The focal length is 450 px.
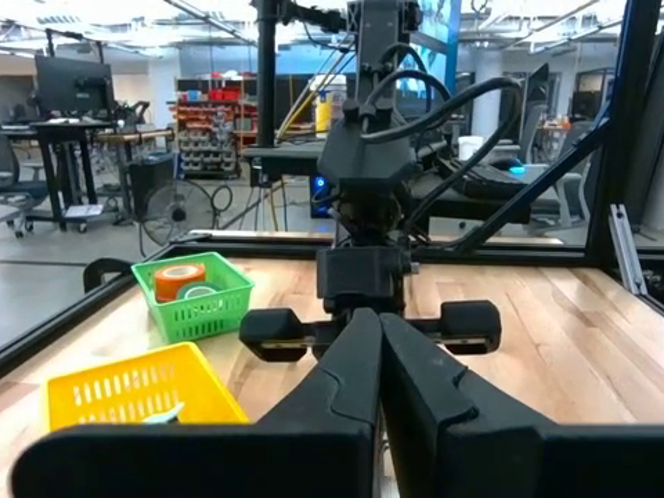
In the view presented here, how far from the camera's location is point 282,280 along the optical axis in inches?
25.34

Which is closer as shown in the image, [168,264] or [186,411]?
[186,411]

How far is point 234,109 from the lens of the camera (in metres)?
3.819

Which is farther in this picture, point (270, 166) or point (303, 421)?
point (270, 166)

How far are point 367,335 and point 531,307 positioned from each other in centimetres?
53.5

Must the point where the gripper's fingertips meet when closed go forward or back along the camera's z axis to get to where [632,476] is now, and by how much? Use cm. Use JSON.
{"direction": "back", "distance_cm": 7.4}

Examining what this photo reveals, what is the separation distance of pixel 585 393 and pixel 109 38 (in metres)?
4.653

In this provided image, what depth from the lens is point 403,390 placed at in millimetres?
78

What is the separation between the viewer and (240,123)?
3.806 metres

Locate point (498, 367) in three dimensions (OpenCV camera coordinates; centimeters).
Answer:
(16.3, 11.6, 43.5)

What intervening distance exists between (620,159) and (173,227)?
9.314 feet

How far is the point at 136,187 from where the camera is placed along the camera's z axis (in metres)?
3.192

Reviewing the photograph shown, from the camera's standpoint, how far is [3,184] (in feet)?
11.245

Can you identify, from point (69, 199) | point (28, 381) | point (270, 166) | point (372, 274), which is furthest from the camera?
point (69, 199)

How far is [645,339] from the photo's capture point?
48.4 centimetres

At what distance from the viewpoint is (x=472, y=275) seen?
2.184 feet

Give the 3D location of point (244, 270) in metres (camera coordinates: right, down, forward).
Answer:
(-0.133, 0.033, 0.683)

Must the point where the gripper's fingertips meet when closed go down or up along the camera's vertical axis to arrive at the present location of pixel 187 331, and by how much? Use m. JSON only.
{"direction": "down", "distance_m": 0.067}

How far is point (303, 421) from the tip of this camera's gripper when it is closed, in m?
0.053

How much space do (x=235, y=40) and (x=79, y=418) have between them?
4221mm

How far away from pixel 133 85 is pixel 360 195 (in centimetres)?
451.8

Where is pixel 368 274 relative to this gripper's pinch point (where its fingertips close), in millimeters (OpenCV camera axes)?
(12, -4, 181)

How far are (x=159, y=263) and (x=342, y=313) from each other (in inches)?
13.97

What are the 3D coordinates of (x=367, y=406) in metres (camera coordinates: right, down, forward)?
(0.005, 0.022, 0.063)

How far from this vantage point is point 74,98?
10.272ft

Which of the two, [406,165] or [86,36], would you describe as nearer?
[406,165]

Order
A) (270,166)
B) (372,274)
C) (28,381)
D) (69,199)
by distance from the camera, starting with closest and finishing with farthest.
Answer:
(372,274)
(28,381)
(270,166)
(69,199)
